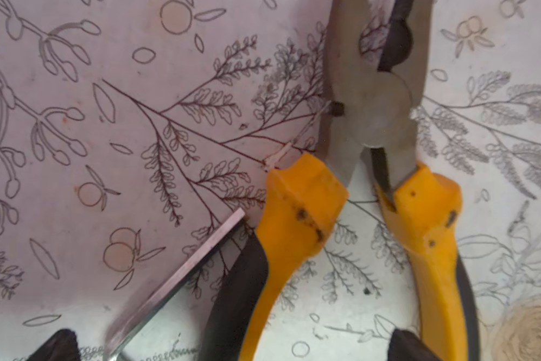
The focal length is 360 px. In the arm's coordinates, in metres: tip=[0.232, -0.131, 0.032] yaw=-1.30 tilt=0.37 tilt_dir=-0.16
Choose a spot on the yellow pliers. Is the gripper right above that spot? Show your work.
Yellow pliers: at (375, 95)
Spot straight below the gripper: (226, 329)
Offset right in the image ≈ 0.041 m
Offset up in the image ≈ 0.061 m
Image right, in the arm's axes = (cos(yaw), sin(yaw)) = (cos(-1.30), sin(-1.30)) = (0.267, -0.964)
Image up, in the arm's axes = (-sin(yaw), cos(yaw)) = (0.964, 0.267)
Move = offset right · image right + offset up · image up = 0.041 · (0.267, -0.964) + 0.061 · (0.964, 0.267) = (0.070, -0.023) m
Target = tip + move = (0.232, -0.131) + (0.070, -0.023) = (0.302, -0.154) m
Length of the move = √(0.070² + (-0.023)²) = 0.074 m
Lined up (within 0.02 m)? 0.074 ≥ 0.02, so no
